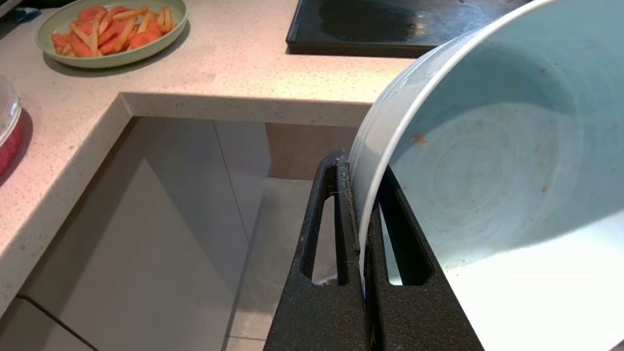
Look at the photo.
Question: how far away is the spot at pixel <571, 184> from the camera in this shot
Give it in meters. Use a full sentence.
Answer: In camera coordinates, the spot at pixel <571, 184> has a depth of 0.205 m.

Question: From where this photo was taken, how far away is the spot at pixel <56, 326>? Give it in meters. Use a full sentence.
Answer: The distance between the lens and the spot at pixel <56, 326> is 0.418 m.

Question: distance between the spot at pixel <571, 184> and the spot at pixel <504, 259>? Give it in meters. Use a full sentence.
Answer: The 3D distance between the spot at pixel <571, 184> and the spot at pixel <504, 259> comes to 0.052 m.

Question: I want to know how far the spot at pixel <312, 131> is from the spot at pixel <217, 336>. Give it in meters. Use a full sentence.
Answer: Measured in 3D, the distance from the spot at pixel <312, 131> to the spot at pixel <217, 336> is 0.911 m.

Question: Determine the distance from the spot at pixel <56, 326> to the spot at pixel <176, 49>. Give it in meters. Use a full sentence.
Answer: The distance separating the spot at pixel <56, 326> and the spot at pixel <176, 49> is roughly 0.361 m.

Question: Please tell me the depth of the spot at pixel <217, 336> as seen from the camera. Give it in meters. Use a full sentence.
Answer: In this image, the depth of the spot at pixel <217, 336> is roughly 0.931 m.

